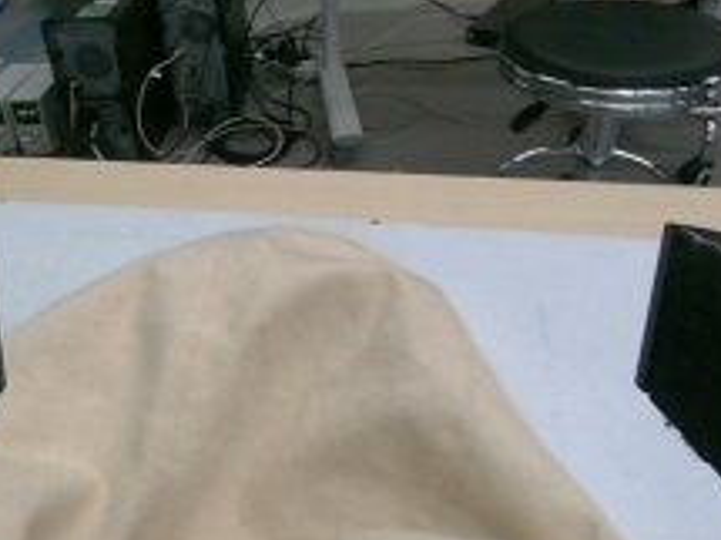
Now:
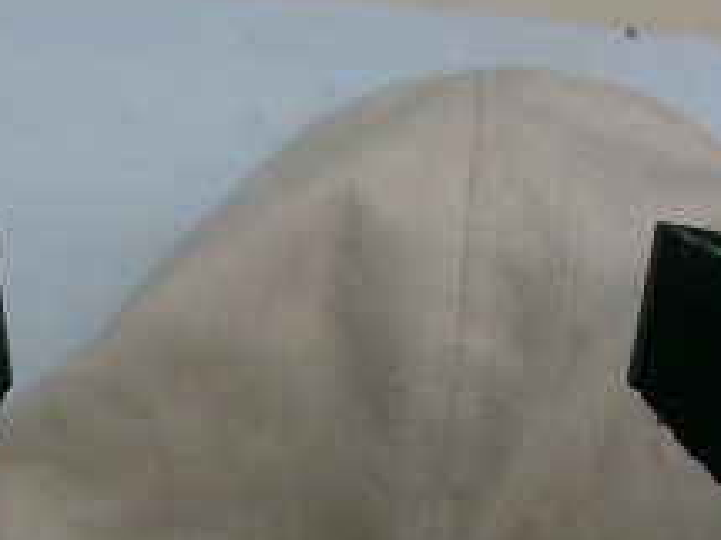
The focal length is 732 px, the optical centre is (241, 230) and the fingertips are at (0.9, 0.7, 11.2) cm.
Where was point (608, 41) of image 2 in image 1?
[360, 227]
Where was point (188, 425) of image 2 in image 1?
[50, 382]
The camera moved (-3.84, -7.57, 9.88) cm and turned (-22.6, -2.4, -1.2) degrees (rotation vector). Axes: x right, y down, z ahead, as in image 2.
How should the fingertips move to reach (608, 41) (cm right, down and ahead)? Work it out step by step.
Same point in image 1: (360, 227)
Lens distortion: small
Without the rotation = (360, 227) rotated by (22.6, 2.4, 1.2) degrees = (407, -76)
Parallax in x = 407 - 608 = -201 px
Pixels from centre = 407 - 241 = 166 px
Depth = (focal length × move right - pixels from centre × move ahead) / parallax = (732 × (-3.84) - 166 × 9.88) / (-201) = (-2810.88 - 1640.08) / (-201) = -4450.96 / (-201) = 22.1 cm
Right of the camera = (x - centre x) × depth / focal length = (608 - 241) × 22.1 / 732 = 11.1 cm
Down from the camera = (y - centre y) × depth / focal length = (41 - 230) × 22.1 / 732 = -5.7 cm
Offset = (right, down, depth) - fingertips = (11.1, -5.7, 22.1) - (0.9, 0.7, 11.2) = (10.2, -6.4, 10.9) cm
Would closing now pinch that exact spot? no
